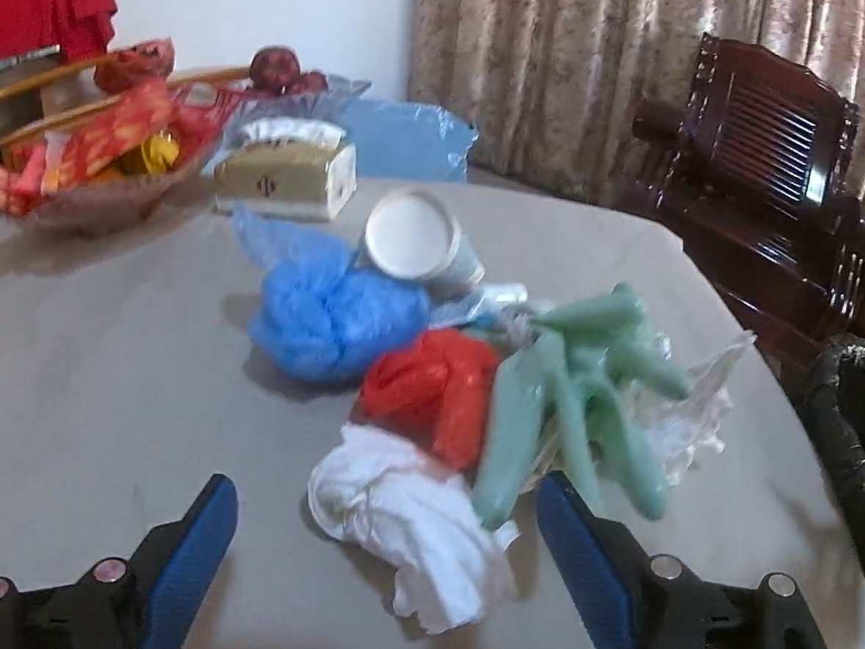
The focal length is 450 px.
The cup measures 47 mm across.
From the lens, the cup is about 233 mm away.
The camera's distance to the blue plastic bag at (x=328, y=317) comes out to 215 mm.
